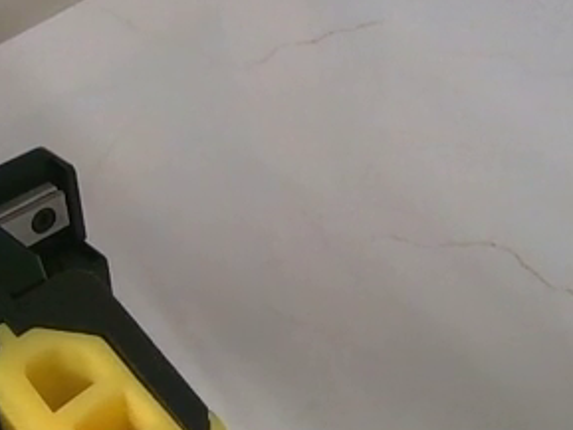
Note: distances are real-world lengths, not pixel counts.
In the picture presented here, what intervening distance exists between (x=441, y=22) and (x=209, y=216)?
21.6 centimetres

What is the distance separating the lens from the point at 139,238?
0.460 m

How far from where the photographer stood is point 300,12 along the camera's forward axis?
1.903 feet

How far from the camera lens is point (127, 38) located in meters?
0.598

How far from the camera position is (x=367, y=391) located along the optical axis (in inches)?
14.64

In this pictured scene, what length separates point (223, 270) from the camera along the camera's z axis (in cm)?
43.4

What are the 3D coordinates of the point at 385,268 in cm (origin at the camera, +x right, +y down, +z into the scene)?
(5.2, 2.9, 41.7)

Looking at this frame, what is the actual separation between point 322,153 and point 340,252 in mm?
79

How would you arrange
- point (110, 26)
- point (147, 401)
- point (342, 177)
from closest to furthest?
1. point (147, 401)
2. point (342, 177)
3. point (110, 26)

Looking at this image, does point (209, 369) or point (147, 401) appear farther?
point (209, 369)

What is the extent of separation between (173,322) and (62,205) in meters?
0.259

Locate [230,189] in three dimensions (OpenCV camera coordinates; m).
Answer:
(-0.034, -0.015, 0.474)

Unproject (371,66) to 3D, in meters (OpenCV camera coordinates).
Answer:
(0.055, -0.098, 0.527)

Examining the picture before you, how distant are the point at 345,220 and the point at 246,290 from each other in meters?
0.069

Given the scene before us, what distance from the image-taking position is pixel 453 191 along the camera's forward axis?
44.5cm

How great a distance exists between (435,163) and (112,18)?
30.4cm

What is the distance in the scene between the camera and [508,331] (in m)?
0.380

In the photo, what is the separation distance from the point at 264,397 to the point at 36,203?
0.240m

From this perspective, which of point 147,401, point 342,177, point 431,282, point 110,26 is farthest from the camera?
point 110,26

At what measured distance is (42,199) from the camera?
16.1 centimetres

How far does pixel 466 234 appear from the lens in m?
0.424

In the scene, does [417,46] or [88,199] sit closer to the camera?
[88,199]

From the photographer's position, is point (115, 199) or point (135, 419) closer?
point (135, 419)
